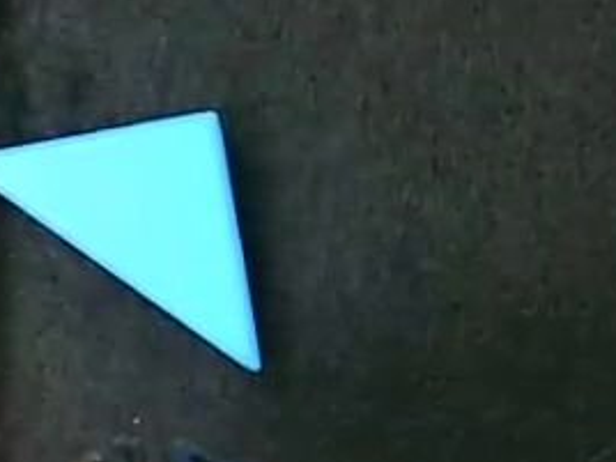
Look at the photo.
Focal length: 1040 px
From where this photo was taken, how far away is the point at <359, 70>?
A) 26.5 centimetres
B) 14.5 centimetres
B)
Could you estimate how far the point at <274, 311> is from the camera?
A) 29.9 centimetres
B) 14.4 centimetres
B)
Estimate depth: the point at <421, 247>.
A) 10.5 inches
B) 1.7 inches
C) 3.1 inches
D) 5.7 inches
D)
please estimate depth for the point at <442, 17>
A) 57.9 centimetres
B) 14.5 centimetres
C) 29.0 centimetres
B)
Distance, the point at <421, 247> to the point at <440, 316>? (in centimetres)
1.0 centimetres.
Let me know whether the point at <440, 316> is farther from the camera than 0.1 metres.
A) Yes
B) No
A)
